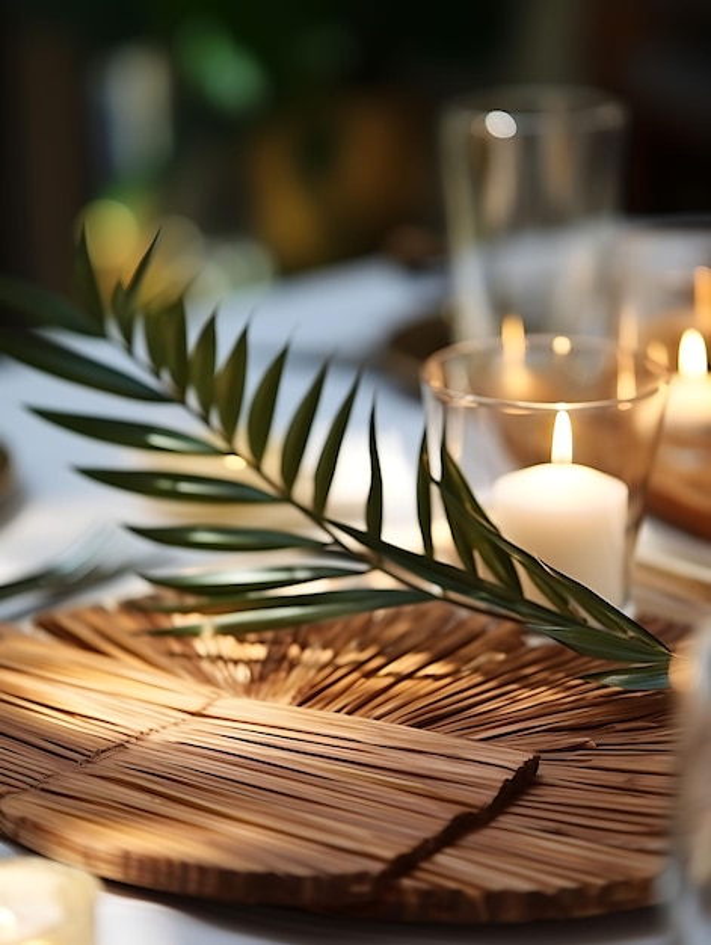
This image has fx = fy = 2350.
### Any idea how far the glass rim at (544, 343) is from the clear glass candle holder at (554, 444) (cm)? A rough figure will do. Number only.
9

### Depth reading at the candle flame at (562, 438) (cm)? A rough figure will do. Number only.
82

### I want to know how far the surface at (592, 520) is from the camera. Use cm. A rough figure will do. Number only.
83

